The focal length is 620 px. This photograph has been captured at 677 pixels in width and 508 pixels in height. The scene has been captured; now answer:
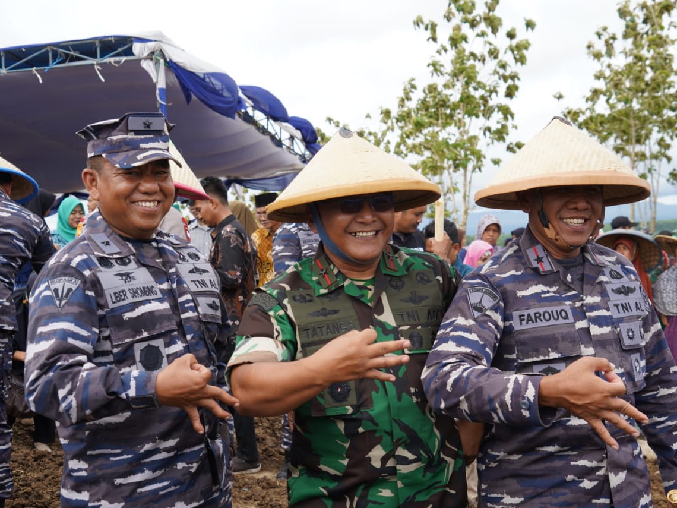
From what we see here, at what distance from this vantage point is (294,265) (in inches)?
81.0

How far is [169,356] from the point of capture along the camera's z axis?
2.14 meters

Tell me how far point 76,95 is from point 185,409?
983cm

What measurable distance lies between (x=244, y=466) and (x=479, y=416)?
3.91m

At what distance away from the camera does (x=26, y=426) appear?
20.2 ft

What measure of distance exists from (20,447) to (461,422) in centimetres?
491

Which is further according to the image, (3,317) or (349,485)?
(3,317)

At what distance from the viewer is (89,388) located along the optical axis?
1.72 meters

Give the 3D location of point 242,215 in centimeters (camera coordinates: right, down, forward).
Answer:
(-104, -41, 673)

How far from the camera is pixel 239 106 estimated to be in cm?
1021

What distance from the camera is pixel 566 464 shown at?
1.87 m

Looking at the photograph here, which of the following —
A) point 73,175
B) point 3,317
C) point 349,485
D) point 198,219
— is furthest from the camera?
point 73,175

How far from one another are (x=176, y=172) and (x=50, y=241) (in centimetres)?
102

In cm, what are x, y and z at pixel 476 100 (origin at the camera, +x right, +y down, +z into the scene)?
(313, -349, 1398)

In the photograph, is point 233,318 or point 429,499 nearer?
point 429,499

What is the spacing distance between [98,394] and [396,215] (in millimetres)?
3295

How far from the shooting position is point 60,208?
6.56 metres

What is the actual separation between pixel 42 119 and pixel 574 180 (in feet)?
37.6

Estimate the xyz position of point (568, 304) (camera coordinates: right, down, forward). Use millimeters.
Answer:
(744, 164, 1990)

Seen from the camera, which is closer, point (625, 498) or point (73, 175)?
point (625, 498)

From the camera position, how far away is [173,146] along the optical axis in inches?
116

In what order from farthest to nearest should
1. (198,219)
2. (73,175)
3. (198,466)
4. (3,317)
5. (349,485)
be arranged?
(73,175), (198,219), (3,317), (198,466), (349,485)

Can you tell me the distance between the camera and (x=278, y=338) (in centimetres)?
182
